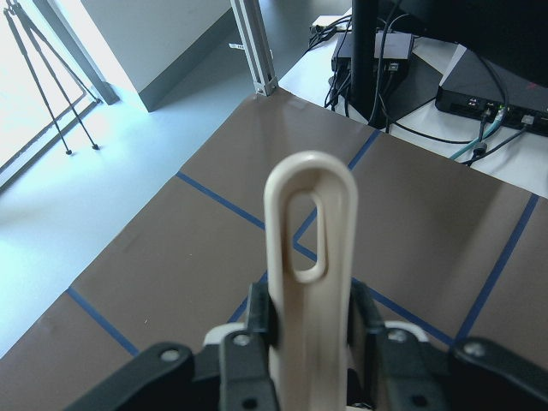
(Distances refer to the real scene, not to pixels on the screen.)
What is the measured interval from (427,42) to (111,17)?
1.325 meters

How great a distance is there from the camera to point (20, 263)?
1.632 meters

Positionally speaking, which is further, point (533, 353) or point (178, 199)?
point (178, 199)

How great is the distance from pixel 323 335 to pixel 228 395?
8.1 cm

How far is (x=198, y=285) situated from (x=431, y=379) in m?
0.500

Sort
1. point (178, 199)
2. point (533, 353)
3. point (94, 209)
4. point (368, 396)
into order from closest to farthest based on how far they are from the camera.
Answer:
point (368, 396) → point (533, 353) → point (178, 199) → point (94, 209)

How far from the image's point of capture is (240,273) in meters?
0.553

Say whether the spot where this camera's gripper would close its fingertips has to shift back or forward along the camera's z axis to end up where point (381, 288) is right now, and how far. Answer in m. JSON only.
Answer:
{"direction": "forward", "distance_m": 0.347}

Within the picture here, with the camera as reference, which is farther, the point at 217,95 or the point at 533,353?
the point at 217,95

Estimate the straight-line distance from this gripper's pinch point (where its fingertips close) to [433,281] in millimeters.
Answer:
389

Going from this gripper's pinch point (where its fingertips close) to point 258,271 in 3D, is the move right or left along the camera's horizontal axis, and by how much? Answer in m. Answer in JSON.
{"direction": "left", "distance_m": 0.042}

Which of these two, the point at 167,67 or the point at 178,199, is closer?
the point at 178,199

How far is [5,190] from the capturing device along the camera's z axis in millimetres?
1860

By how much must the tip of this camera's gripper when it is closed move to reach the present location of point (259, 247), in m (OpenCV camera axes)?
(-0.041, 0.022, 0.409)

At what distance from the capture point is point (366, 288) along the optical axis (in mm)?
148

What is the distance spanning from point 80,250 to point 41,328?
45.25 inches

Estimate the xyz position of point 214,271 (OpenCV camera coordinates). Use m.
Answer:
(-0.093, 0.093, 0.561)

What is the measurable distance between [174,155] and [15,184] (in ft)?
2.562

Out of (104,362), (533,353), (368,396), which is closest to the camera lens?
(368,396)

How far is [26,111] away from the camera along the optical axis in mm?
1874

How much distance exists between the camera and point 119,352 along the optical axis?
526mm

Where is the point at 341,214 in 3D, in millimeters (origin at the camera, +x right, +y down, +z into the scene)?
(20, 3, 135)

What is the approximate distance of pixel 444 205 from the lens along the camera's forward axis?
1.800 feet

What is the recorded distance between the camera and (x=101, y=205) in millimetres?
1709

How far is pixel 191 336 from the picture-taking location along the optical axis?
0.520 metres

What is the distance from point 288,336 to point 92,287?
514 mm

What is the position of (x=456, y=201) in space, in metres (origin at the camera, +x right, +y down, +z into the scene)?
(0.241, -0.004, 0.548)
